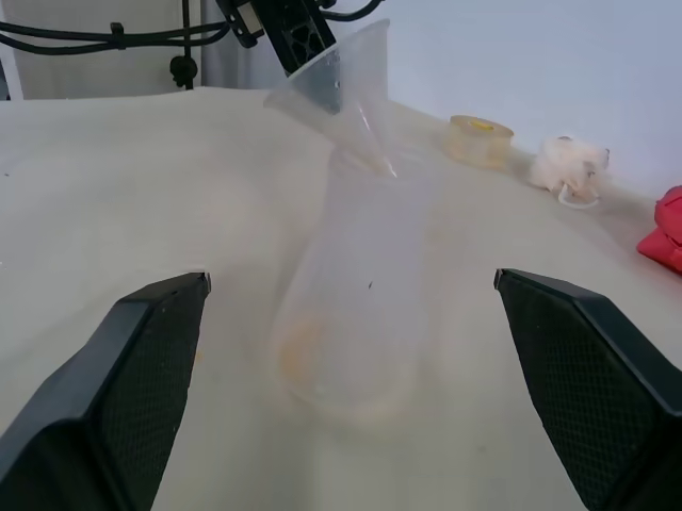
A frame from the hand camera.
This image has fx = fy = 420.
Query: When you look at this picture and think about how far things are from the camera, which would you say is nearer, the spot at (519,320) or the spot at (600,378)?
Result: The spot at (600,378).
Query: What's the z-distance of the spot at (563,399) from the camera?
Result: 74 millimeters.
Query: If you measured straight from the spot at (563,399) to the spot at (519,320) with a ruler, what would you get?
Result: 22 millimeters.
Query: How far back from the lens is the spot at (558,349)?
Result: 76 millimeters.
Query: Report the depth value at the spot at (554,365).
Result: 77 millimeters.
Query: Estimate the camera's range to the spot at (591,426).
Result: 67 millimeters.
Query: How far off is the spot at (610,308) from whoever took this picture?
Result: 72 millimeters.
